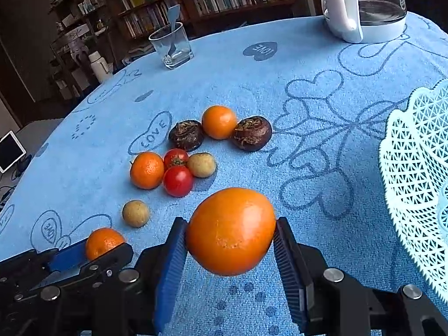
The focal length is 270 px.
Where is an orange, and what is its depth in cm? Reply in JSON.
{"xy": [230, 231], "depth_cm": 10.0}
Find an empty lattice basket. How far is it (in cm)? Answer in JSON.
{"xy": [428, 177], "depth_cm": 16.7}
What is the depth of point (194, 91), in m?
0.388
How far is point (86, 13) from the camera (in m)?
2.203
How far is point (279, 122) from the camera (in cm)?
28.3
